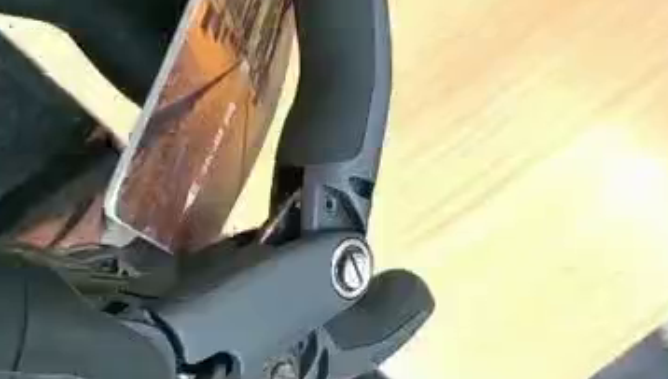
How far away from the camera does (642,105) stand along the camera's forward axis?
1.313 feet

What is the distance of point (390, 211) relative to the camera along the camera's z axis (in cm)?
37.3

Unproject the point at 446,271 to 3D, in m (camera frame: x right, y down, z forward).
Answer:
(0.055, 0.040, 0.417)

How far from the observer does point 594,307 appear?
1.639 ft

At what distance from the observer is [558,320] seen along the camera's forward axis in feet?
1.610

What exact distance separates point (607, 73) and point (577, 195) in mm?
72

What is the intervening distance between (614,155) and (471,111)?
0.333 ft

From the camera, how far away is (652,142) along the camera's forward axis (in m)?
0.421

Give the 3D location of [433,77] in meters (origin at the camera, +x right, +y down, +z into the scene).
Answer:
(0.040, -0.046, 0.333)

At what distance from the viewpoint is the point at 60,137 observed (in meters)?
1.080

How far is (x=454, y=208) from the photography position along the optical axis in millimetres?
390

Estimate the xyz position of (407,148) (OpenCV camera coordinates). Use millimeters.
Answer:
(31, -18, 353)

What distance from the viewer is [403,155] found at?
13.91 inches

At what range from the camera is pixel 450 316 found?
0.443 metres
